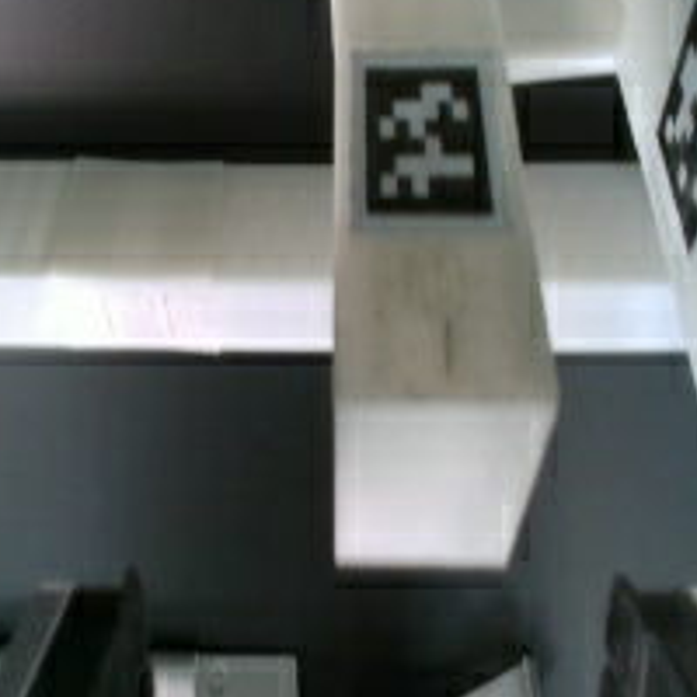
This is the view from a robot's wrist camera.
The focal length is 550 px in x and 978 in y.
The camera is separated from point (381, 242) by 85 mm.
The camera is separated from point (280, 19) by 167 mm.
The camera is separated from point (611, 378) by 251 mm.
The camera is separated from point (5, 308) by 179 mm.
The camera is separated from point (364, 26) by 103 mm.
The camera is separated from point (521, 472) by 83 mm.
